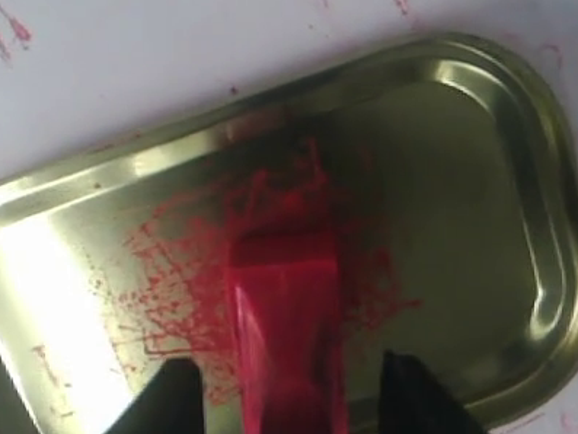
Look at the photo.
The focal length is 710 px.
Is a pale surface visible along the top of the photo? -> Yes, a pale surface is visible there.
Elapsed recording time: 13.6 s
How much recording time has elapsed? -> The elapsed recording time is 13.6 seconds.
How far is pixel <54, 207> from where the picture was taken? -> 0.145 m
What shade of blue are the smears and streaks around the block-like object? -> They're red, not blue.
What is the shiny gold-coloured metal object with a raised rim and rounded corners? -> A tray
